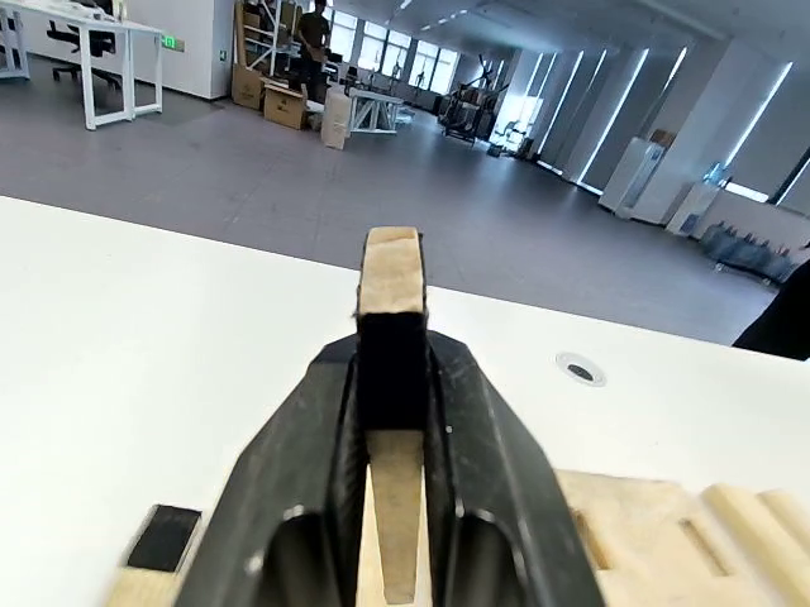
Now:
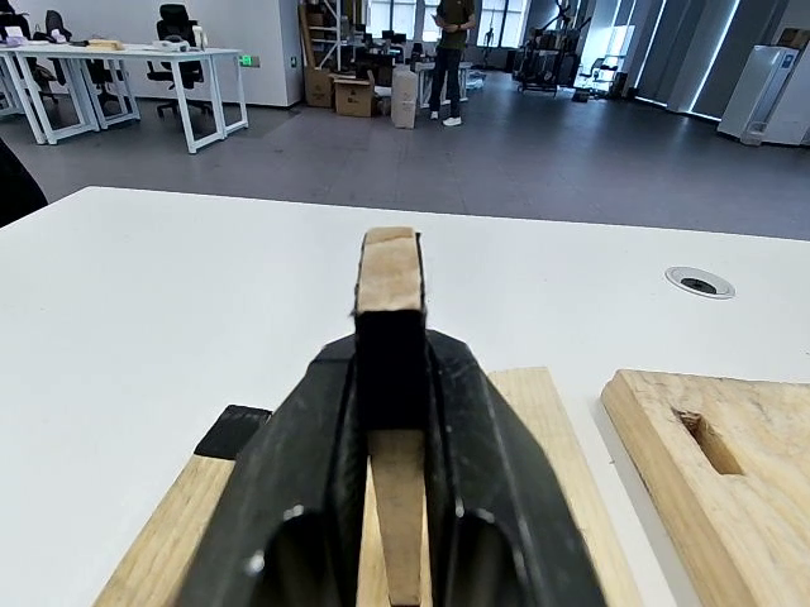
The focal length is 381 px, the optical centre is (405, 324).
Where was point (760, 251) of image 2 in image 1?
[625, 342]
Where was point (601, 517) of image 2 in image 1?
out of view
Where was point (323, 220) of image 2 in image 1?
[258, 272]
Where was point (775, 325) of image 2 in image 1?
[633, 415]
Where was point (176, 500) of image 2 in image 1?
out of view
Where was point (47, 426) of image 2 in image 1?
out of view
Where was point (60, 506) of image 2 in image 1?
out of view
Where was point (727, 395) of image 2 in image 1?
[598, 491]
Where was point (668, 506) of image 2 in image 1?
hidden
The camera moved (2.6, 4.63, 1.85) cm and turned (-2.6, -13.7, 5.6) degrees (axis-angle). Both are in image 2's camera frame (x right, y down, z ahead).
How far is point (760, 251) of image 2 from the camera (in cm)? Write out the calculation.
Same point in image 1: (625, 342)
Lens distortion: small
With the camera's turn undone = (625, 342) rotated by (2.6, 13.7, -5.6) degrees = (769, 296)
Shift in y = 296 − 251 = 45 px
Pixels from centre = 296 − 324 = -28 px
Depth = (focal length × move down − pixels from centre × move ahead) / shift = (381 × 4.63 − (-28) × 1.85) / 45 = (1764.03 − (-51.8)) / 45 = 1815.83 / 45 = 40.4 cm
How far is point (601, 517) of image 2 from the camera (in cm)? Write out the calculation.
Same point in image 1: out of view, so can't triangulate
Estimated depth ≈ 16.5 cm
